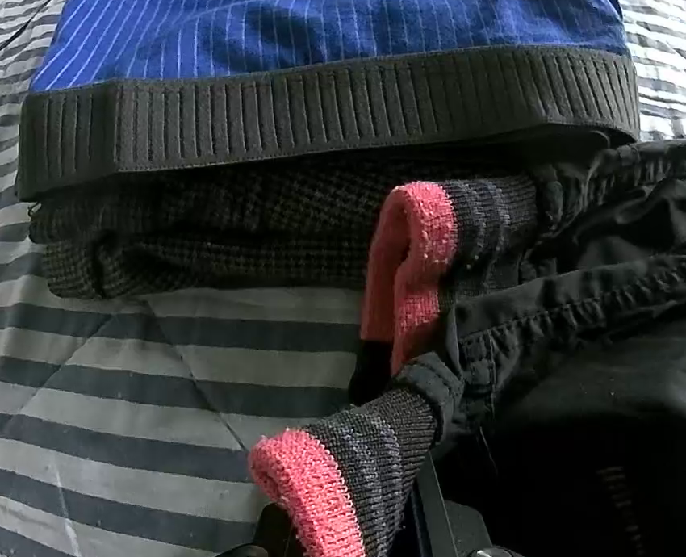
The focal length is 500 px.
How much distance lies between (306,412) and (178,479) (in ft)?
0.153

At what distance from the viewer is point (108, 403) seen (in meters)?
0.157

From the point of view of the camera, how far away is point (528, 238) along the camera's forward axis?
12.8cm

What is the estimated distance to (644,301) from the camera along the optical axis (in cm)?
11.5

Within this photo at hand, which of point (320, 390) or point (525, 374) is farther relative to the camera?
point (320, 390)

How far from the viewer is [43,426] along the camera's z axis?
155 mm

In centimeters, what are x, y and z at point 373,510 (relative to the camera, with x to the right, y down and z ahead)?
(0.5, 3.9, 7.9)

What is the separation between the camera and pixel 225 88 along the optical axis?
0.136 meters

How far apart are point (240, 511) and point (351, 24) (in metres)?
0.153

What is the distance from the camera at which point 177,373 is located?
160 mm

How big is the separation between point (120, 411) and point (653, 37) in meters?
0.343

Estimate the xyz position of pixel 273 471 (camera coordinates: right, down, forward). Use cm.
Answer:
(-1.1, 3.0, 7.5)

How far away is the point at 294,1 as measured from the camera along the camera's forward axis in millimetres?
153

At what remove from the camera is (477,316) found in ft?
0.376

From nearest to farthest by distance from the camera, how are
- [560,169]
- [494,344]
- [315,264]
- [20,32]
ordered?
[494,344]
[560,169]
[315,264]
[20,32]

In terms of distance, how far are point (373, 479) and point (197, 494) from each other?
3.31 inches

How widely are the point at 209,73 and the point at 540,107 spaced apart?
9.7 cm

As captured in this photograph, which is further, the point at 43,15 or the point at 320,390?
the point at 43,15

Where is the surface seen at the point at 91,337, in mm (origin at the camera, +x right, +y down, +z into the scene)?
(-95, 20, 170)

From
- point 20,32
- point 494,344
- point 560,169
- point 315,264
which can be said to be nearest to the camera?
point 494,344

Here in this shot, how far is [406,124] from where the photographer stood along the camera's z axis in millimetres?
137

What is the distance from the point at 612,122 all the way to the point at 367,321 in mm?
97

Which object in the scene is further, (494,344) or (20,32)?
(20,32)
